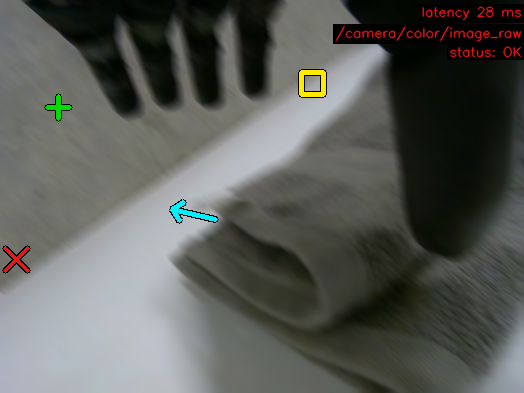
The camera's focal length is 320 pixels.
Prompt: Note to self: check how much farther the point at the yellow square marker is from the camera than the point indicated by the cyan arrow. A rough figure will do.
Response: 12 in

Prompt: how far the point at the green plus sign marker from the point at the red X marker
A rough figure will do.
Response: 11 in

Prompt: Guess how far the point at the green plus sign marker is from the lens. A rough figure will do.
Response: 22 in

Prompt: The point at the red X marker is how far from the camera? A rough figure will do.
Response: 21 in

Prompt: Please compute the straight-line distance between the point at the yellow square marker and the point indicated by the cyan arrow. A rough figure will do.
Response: 19 in

